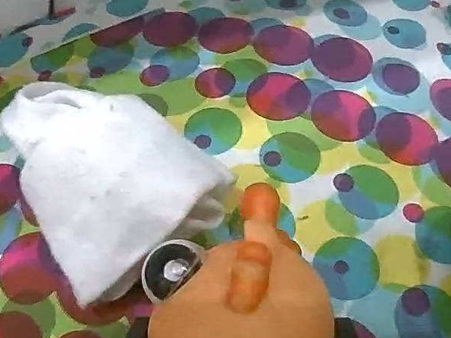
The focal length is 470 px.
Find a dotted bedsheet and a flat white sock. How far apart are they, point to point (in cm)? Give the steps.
Dotted bedsheet: at (395, 122), depth ≈ 19.7 cm
Flat white sock: at (113, 191), depth ≈ 13.6 cm
Gap in the image plane ≈ 11.1 cm
Depth gap = 19.7 − 13.6 = 6.1 cm
Total distance = √(gap in the image plane² + depth gap²) = √(11.1² + 6.1²) = 12.7 cm
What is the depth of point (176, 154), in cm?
14.7
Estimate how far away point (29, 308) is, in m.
0.162
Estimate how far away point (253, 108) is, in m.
0.202
